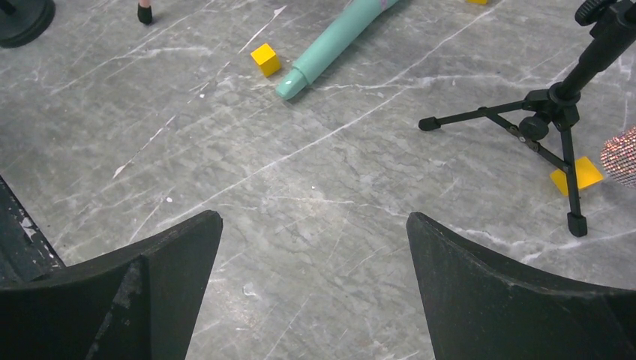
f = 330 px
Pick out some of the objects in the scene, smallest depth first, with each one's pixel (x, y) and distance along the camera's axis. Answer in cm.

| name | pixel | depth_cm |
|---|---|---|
| black tripod stand | [614, 31] | 19.4 |
| black round base | [577, 224] | 28.8 |
| yellow cube | [587, 175] | 29.4 |
| black round base | [430, 124] | 34.5 |
| teal tube | [359, 14] | 39.2 |
| yellow cube | [265, 58] | 40.0 |

